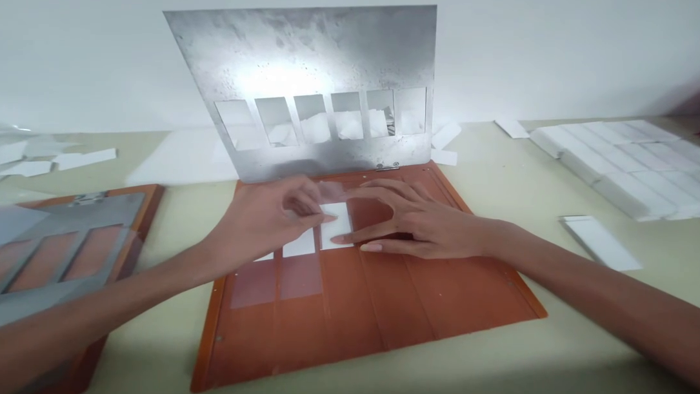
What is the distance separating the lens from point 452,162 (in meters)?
0.34

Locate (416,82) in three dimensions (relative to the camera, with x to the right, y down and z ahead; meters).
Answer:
(0.086, -0.198, 0.249)

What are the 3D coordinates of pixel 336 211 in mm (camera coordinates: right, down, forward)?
(-18, 24, 269)

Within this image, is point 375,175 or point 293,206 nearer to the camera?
point 293,206

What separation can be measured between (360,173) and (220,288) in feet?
0.79

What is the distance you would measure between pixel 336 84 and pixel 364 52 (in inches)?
2.17

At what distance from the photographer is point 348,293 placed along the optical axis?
0.686ft

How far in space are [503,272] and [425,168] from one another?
197 mm

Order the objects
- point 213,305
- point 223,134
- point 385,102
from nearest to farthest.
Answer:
point 213,305 < point 223,134 < point 385,102

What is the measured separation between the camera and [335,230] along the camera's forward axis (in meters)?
0.25

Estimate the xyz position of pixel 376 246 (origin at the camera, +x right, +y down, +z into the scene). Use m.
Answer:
(0.027, 0.067, 0.214)

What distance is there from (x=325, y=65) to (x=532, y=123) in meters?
0.46

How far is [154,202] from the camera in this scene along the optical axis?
29.3cm

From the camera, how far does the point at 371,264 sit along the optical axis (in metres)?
0.23

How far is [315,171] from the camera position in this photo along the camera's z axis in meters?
0.30

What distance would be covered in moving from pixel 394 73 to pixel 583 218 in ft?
1.16

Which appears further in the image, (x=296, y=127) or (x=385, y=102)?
(x=385, y=102)

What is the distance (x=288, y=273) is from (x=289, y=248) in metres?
0.03

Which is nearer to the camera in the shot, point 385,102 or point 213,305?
point 213,305

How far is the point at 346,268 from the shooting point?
0.736 feet

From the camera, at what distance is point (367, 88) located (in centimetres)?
24.5

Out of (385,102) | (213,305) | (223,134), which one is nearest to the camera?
(213,305)

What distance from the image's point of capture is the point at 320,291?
0.21 m
